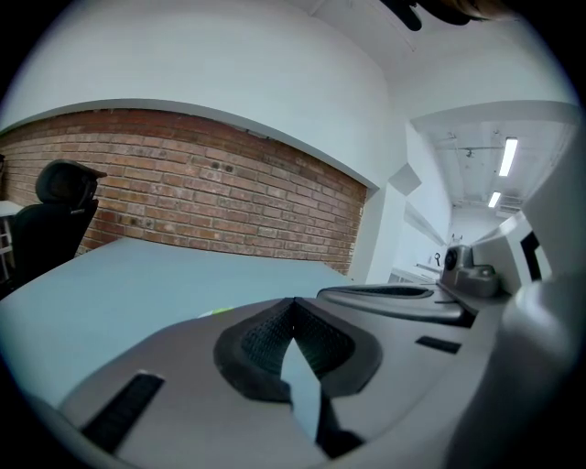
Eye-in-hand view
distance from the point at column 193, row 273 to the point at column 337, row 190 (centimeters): 95
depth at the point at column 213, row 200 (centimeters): 62
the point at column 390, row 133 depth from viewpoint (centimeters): 89
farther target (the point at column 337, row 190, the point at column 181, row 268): point at column 337, row 190
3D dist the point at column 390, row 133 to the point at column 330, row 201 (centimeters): 87
